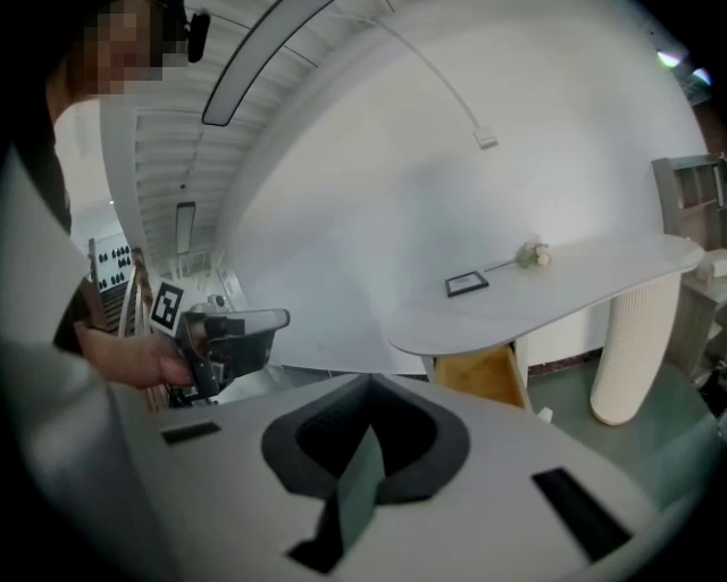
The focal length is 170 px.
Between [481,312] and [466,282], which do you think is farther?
[466,282]

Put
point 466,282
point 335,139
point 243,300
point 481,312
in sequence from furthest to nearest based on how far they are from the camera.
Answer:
point 243,300 → point 335,139 → point 466,282 → point 481,312

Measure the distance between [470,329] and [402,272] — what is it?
653 mm

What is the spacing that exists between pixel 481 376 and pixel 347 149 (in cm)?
134.0

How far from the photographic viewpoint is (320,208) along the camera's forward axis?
3.748 feet

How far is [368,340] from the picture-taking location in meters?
1.308

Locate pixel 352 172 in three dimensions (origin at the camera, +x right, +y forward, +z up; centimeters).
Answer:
(-8.7, 94.3, 72.2)

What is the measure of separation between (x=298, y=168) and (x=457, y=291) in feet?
4.576

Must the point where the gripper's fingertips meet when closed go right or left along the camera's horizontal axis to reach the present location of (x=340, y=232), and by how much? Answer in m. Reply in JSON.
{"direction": "left", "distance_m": 0.173}

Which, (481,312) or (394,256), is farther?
(394,256)

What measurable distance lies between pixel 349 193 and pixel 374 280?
1.899 feet

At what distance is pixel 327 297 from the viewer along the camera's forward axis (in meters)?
1.379

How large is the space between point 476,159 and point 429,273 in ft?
2.084

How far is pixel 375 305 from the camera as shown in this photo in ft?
3.846

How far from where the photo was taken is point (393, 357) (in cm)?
124.1

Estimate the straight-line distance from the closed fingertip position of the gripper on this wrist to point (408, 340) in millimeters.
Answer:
387

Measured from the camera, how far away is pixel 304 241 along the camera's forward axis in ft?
4.320

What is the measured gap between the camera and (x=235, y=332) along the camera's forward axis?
180 millimetres

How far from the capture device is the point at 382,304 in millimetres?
1141

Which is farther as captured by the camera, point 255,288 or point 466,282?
point 255,288

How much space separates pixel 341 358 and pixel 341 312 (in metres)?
0.523

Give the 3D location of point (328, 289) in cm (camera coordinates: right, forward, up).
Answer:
(-30.1, 134.1, -0.5)

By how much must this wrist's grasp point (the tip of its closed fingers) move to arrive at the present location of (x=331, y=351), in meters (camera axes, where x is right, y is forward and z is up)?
(-0.342, 1.498, -0.566)

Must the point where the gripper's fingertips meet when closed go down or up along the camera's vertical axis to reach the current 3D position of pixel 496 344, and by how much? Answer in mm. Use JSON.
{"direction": "down", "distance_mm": 62}

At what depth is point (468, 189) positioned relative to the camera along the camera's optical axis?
27.23 inches

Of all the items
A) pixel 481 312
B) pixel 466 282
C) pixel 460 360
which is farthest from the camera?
pixel 466 282

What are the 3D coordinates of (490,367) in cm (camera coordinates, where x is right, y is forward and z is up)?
(38.9, 44.5, -25.0)
